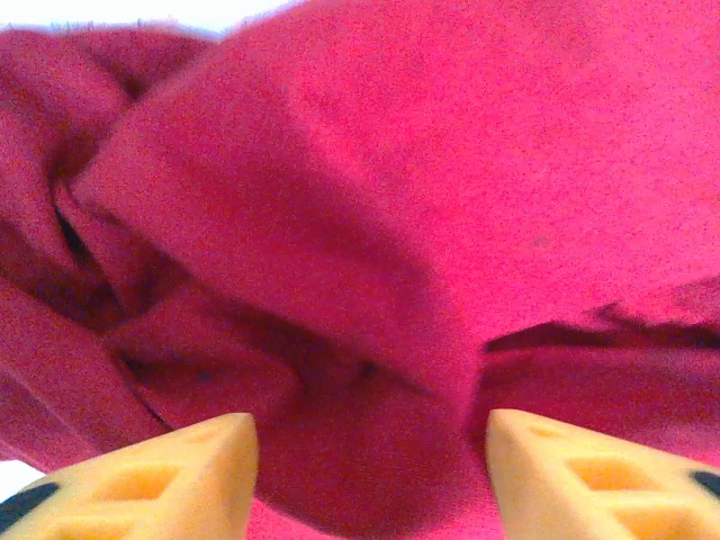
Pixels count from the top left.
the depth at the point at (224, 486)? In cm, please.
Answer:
7
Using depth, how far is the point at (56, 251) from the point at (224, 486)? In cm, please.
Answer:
11
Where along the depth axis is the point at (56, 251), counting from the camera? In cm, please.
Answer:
14
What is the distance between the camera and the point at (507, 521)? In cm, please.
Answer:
8
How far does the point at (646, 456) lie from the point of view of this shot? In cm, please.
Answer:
7
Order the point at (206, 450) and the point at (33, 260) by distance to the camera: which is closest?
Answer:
point at (206, 450)
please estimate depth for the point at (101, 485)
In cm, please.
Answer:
6
